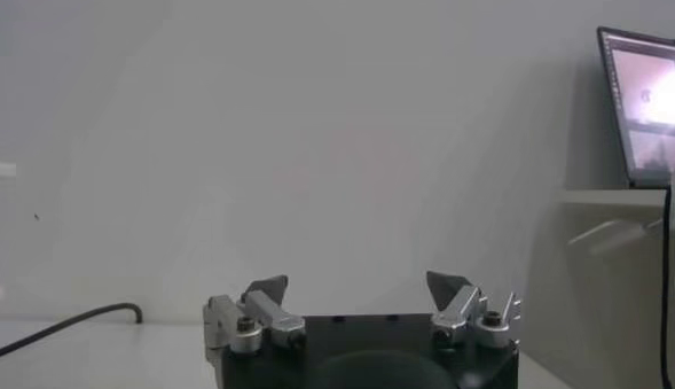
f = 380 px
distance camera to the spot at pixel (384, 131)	555 millimeters
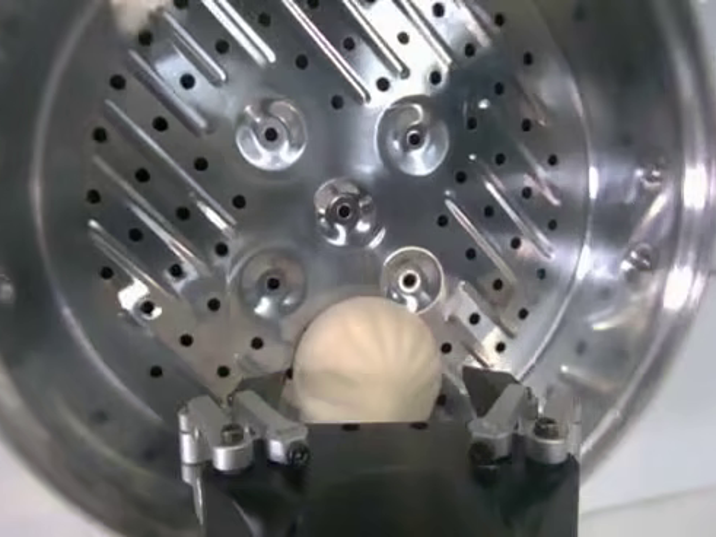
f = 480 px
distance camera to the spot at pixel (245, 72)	226 millimeters
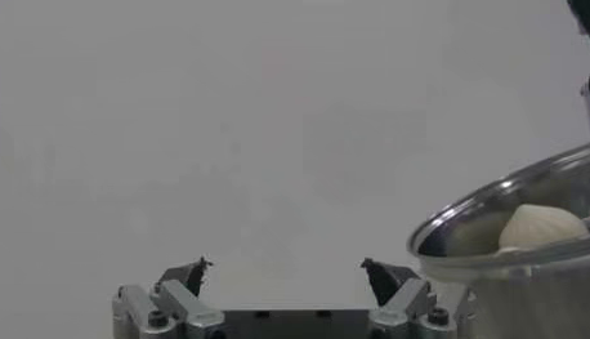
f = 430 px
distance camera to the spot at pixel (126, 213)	564 millimeters
